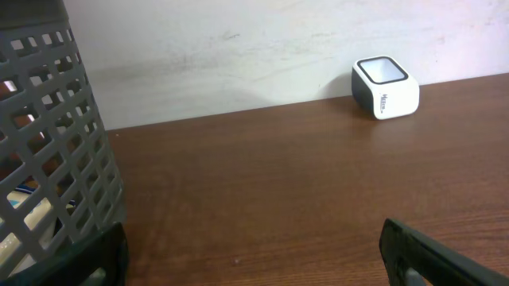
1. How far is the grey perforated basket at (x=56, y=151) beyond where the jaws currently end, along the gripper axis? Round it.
5 in forward.
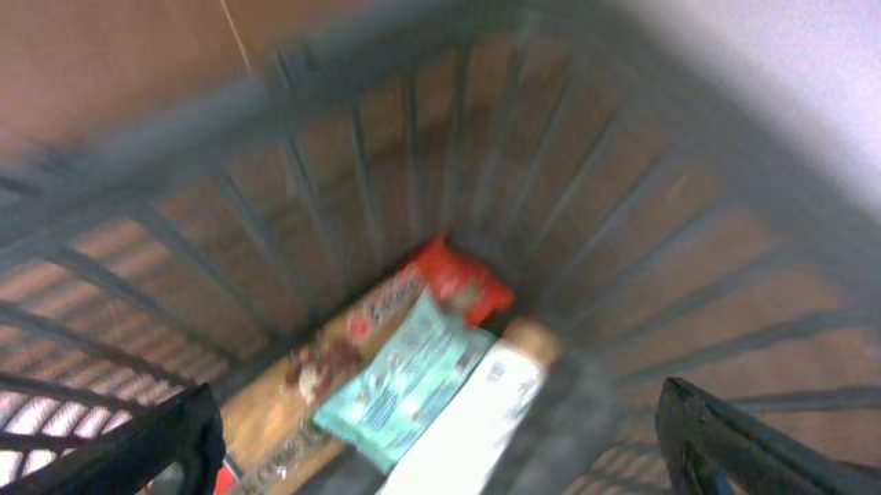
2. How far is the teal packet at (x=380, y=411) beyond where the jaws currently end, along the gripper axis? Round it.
7 in forward.
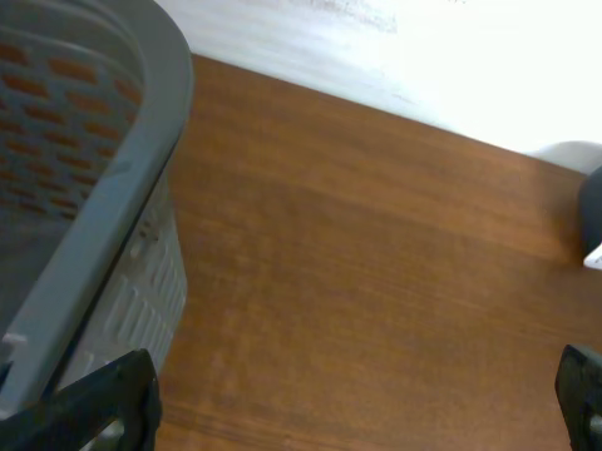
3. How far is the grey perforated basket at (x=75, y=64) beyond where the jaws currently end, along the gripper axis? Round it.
6 in forward.
